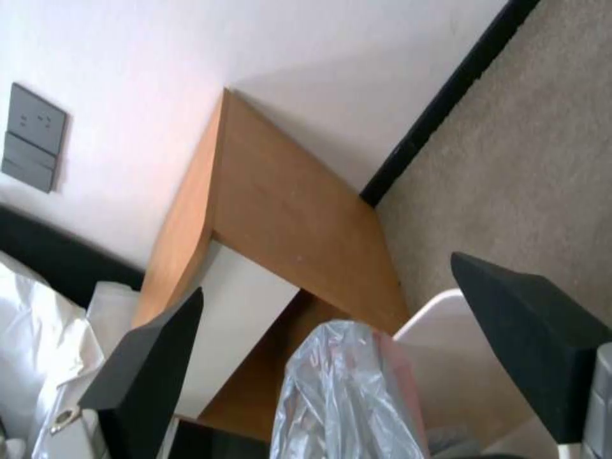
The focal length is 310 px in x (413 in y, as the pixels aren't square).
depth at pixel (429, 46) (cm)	62
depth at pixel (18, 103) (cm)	59
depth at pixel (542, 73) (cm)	56
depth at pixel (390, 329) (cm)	55
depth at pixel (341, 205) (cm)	69
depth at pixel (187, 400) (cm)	61
